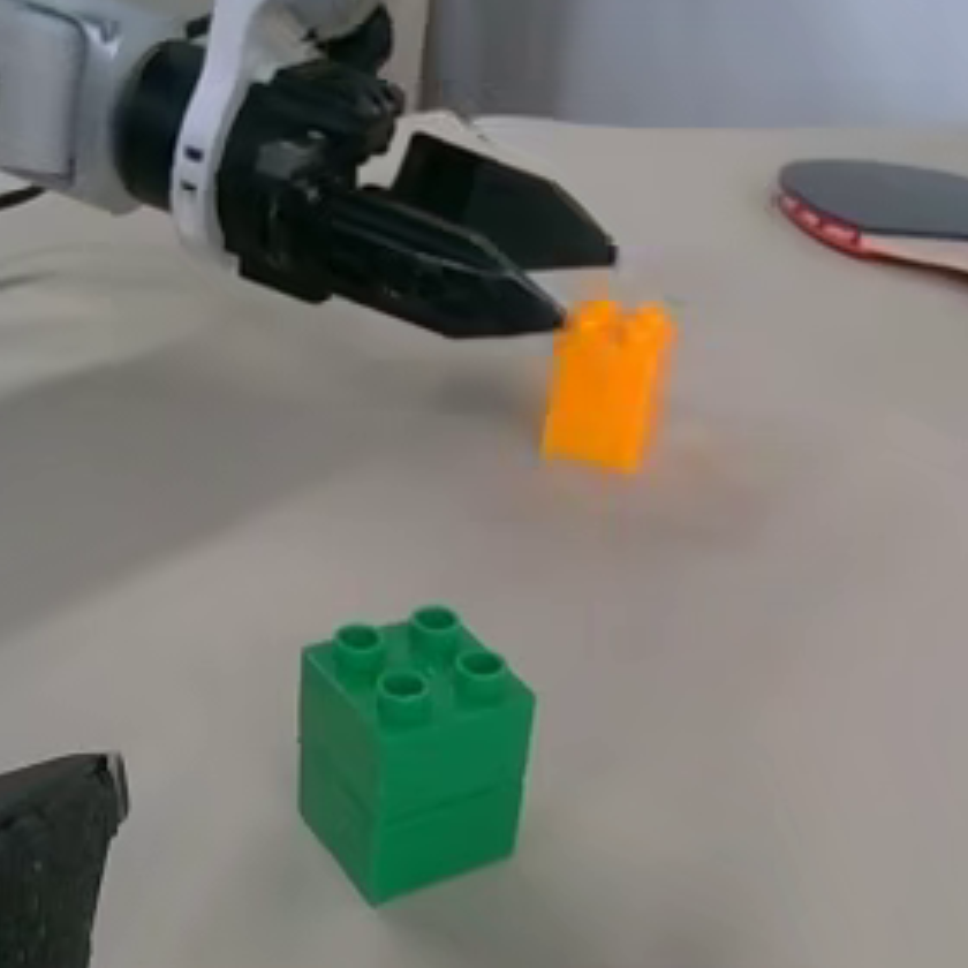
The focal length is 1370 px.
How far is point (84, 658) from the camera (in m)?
0.30
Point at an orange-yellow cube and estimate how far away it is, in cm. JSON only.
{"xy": [610, 357], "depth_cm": 39.0}
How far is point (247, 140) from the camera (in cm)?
36.4
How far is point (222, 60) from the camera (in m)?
0.36
